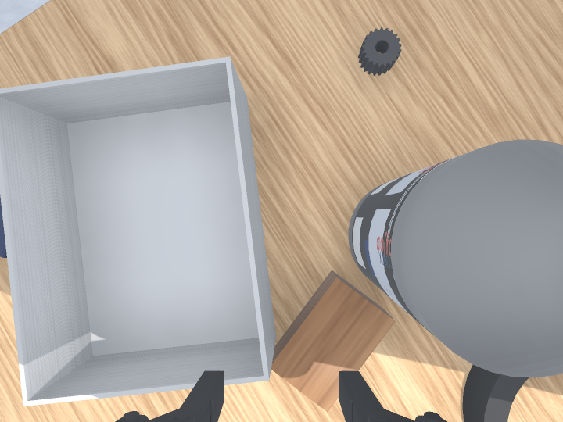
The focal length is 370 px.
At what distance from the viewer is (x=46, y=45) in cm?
22.5

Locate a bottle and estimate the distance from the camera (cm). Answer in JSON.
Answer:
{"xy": [475, 253], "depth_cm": 8.5}

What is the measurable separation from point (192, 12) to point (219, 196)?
111mm

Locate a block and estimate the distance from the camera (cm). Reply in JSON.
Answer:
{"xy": [329, 339], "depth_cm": 19.0}

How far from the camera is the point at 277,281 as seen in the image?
8.57 inches

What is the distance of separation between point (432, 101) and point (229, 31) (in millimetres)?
125

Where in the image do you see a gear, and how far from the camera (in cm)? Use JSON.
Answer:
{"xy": [381, 45], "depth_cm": 20.9}

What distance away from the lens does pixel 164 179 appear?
218mm

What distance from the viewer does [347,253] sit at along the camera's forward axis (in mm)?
216

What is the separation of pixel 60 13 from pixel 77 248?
0.141 metres

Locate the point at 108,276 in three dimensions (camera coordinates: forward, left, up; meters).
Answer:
(0.219, 0.101, -0.038)

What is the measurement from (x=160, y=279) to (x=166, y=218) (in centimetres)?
3.6

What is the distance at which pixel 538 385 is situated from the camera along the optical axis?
211 mm

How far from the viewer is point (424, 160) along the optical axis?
215 millimetres

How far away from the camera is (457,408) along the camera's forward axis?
213 mm

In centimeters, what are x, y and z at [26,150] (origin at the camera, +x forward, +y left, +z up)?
(18.4, 12.6, 3.0)

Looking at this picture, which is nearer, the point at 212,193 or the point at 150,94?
the point at 150,94

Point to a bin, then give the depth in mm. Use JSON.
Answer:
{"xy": [134, 233], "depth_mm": 218}

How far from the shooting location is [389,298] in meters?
0.215

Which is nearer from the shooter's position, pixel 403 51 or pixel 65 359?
pixel 65 359
